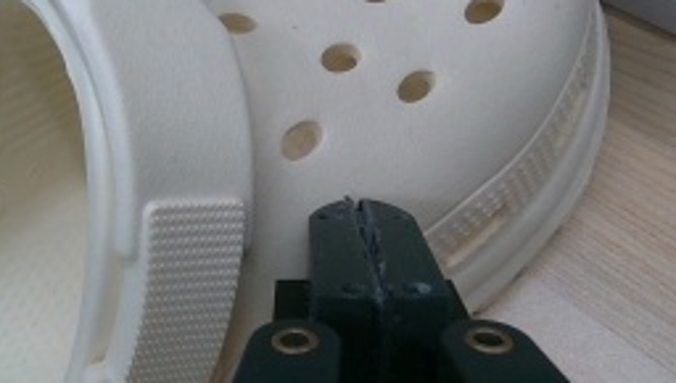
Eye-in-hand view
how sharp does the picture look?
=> it's a bit soft and low-res, without much fine detail.
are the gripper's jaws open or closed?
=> closed together
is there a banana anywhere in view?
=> no, there's no banana in view.
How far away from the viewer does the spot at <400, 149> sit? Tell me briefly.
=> The range from the camera to the spot at <400, 149> is 12.0cm.
